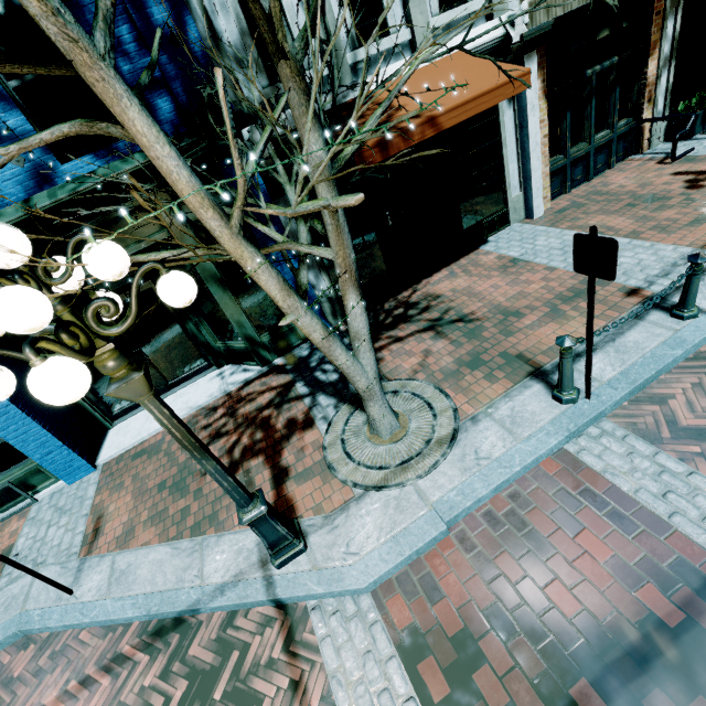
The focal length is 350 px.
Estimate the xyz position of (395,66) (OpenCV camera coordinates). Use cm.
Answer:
(70, -469, 579)

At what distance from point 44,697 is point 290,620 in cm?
282

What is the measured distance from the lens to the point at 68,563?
486 centimetres

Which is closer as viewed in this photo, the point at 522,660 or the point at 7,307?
the point at 7,307

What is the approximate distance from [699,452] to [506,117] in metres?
6.88

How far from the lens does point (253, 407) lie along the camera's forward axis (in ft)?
20.5

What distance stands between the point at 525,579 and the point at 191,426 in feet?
18.5

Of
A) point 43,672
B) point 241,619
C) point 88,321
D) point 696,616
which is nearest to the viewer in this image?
point 88,321

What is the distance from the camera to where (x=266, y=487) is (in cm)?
471

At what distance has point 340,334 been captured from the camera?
7.10 meters

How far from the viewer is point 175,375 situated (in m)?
7.48

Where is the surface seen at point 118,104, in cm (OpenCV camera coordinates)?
(-148, -157, 223)

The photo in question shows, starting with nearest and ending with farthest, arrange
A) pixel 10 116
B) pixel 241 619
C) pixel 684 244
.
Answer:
pixel 241 619, pixel 10 116, pixel 684 244

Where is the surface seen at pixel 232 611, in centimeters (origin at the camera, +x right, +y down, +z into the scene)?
(-127, 273, 372)

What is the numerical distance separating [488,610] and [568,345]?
2.59 meters

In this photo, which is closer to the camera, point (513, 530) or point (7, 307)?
point (7, 307)

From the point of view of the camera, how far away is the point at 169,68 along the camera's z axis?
462 centimetres

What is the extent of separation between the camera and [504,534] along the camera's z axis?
338cm

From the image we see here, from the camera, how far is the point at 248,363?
7219 millimetres

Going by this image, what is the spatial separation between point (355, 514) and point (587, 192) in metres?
8.94

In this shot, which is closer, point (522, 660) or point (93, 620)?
point (522, 660)

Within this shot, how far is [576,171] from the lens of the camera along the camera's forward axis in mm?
8492

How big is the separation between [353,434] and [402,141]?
13.3 ft
